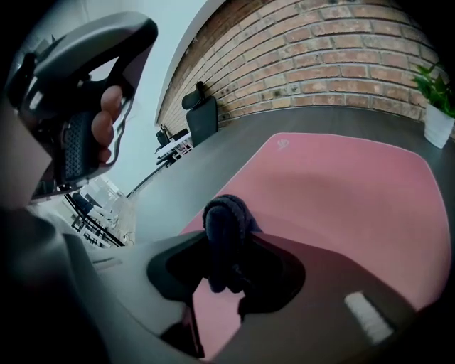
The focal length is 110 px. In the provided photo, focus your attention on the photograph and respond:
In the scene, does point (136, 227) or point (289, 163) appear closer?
point (289, 163)

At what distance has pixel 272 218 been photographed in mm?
130

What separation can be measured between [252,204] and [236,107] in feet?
2.532

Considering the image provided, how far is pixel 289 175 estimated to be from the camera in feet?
0.546

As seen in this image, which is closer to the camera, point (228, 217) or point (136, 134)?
point (228, 217)

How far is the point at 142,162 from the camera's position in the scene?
3257 millimetres

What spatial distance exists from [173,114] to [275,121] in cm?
186.6

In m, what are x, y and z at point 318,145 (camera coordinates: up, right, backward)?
(0.066, 0.192, -0.181)

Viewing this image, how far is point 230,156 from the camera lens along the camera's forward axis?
304 mm

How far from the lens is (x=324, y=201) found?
0.110m

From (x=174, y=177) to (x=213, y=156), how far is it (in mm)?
167

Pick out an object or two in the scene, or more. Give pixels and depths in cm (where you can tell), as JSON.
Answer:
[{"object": "black office chair", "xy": [202, 114], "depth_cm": 81.7}, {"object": "small potted plant", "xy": [436, 106]}, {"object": "bunched dark cloth", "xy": [226, 218], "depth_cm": 8.3}]

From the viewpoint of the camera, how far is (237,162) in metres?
0.261

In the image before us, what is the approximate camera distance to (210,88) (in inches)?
28.10

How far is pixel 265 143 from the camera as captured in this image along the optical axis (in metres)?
0.274

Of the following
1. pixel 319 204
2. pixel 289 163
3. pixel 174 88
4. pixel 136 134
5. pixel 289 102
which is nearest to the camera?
pixel 319 204

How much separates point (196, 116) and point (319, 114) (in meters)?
0.924

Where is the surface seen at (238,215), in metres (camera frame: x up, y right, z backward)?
(-0.031, 0.010, -0.086)
